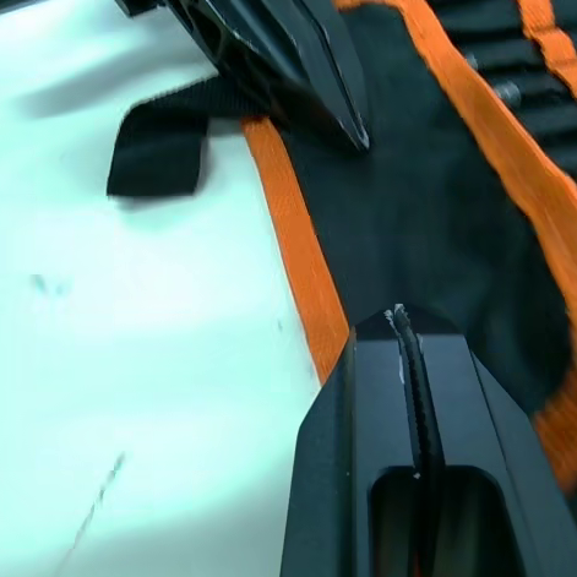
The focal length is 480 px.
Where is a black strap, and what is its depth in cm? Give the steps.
Position in the image: (157, 158)
Endpoints: (119, 196), (227, 79)
Size in the image = √((227 − 119)² + (196 − 79)²) = 159 px
True size ≈ 4.6 cm
Distance from the camera = focal length × true size / size in the image = 480 × 4.6 / 159 = 13.9 cm
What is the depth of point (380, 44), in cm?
14.2
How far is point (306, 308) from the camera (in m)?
0.109
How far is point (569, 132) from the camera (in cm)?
12.6
